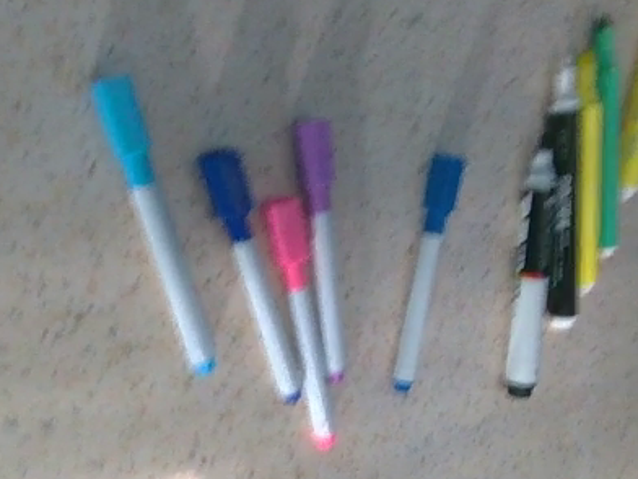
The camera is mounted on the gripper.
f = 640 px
Scanning the photo from top to bottom, which of the light blue cap at pixel column 119, row 116 or the pink cap at pixel column 282, row 214 would you reach last?

the pink cap

If a detector's box for the purple cap at pixel column 314, row 157 landed squarely on the light blue cap at pixel column 119, row 116, is the box displaced to the left or right of where it belongs?

left

If a gradient fades the image to black at its bottom edge, which of the light blue cap at pixel column 119, row 116 or the pink cap at pixel column 282, row 214 would be dimmed more?

the pink cap

Turn the picture a quarter turn clockwise: would the purple cap at pixel column 314, row 157 be above or below the light blue cap at pixel column 119, row 116?

below

